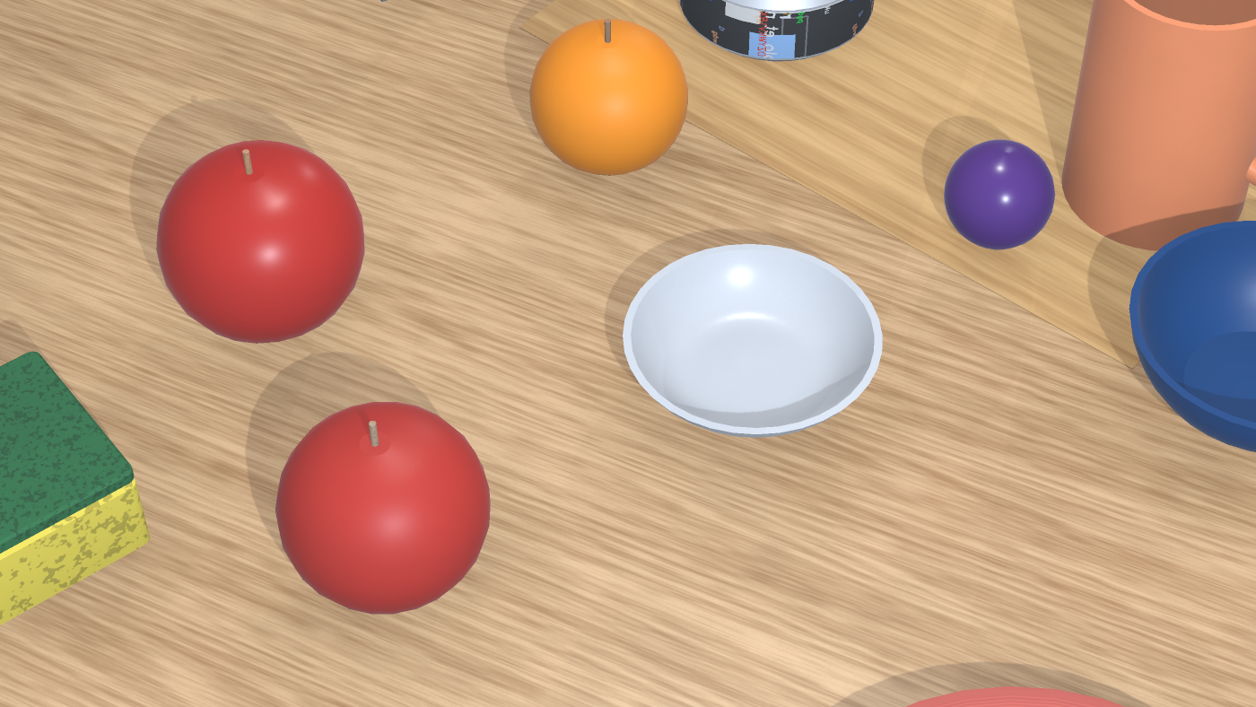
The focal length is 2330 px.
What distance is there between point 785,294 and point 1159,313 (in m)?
0.140

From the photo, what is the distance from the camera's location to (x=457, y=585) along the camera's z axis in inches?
31.95

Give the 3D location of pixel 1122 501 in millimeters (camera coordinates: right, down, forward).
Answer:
(177, 53, 834)

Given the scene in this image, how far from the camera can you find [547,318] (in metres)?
0.897

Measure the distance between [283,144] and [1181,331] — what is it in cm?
34.3

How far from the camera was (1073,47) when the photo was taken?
1003 mm

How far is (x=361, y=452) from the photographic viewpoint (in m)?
0.765

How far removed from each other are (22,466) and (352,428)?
11.8cm

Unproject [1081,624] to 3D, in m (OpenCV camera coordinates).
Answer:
(0.155, 0.093, 0.798)

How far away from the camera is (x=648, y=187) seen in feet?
3.105

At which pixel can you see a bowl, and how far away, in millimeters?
(752, 340), 883 millimeters

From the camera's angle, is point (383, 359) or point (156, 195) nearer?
point (383, 359)

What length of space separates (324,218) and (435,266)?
77mm

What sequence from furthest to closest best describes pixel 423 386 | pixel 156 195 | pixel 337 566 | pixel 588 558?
1. pixel 156 195
2. pixel 423 386
3. pixel 588 558
4. pixel 337 566

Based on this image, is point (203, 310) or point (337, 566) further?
point (203, 310)

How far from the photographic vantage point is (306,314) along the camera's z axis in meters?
0.857

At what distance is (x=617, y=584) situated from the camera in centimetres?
81.1

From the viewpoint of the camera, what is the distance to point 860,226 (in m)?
0.930
